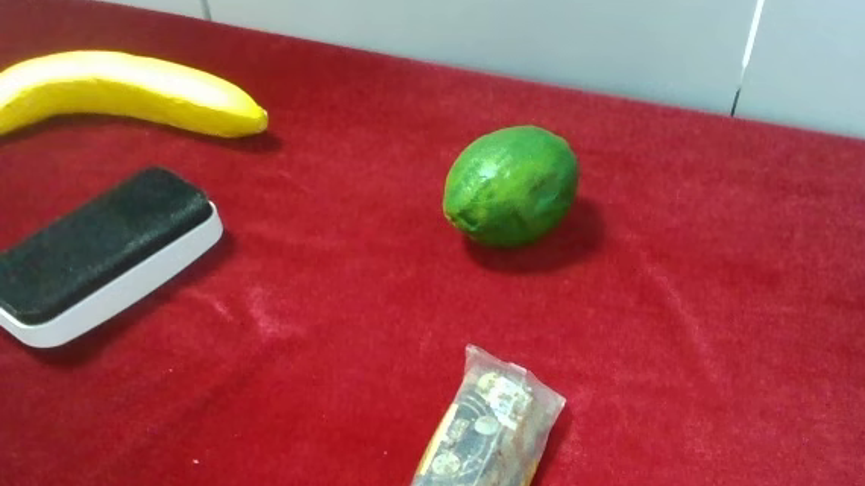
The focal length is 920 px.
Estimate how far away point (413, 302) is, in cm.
52.0
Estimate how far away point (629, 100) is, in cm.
65.7
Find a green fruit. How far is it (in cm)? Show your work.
Pixel: (510, 183)
Endpoints: (445, 186), (577, 186)
Size in pixels = 577 − 445 = 132 px
True size ≈ 7.6 cm
Distance from the camera = focal length × true size / size in pixels = 920 × 7.6 / 132 = 53.0 cm
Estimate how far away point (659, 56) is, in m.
0.65
